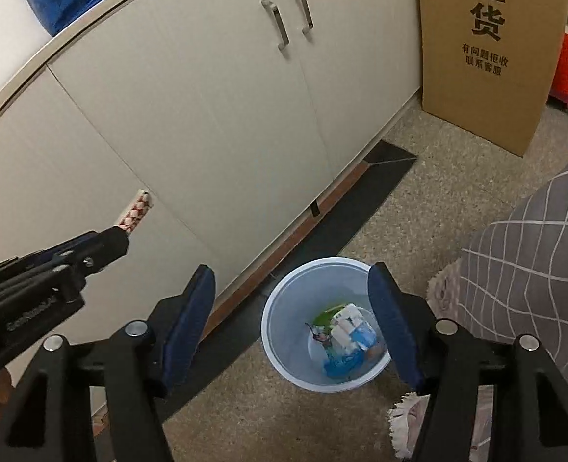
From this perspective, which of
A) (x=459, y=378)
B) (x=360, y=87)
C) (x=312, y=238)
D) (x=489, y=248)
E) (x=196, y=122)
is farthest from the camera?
(x=312, y=238)

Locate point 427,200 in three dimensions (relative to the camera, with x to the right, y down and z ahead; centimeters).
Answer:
(42.9, -8.2, 82.8)

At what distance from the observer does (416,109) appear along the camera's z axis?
997 mm

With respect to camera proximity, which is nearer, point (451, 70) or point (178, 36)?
point (178, 36)

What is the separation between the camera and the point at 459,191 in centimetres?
80.6

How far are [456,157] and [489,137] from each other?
0.524ft

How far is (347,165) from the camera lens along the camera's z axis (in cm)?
88.1

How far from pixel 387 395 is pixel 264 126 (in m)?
0.68

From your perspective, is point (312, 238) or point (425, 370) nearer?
point (425, 370)

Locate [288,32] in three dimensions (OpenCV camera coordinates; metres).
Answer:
(0.006, -0.364, 0.473)

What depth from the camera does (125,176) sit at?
43.4 centimetres

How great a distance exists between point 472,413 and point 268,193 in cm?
67.3

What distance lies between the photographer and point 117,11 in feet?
0.90

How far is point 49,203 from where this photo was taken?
35.9 centimetres

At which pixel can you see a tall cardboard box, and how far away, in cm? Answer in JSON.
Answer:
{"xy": [486, 12], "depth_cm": 49.7}

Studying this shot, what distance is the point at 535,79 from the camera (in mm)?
541

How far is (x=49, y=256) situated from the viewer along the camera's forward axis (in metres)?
0.14

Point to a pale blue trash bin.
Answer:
[290,355]

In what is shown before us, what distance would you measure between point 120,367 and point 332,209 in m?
0.88
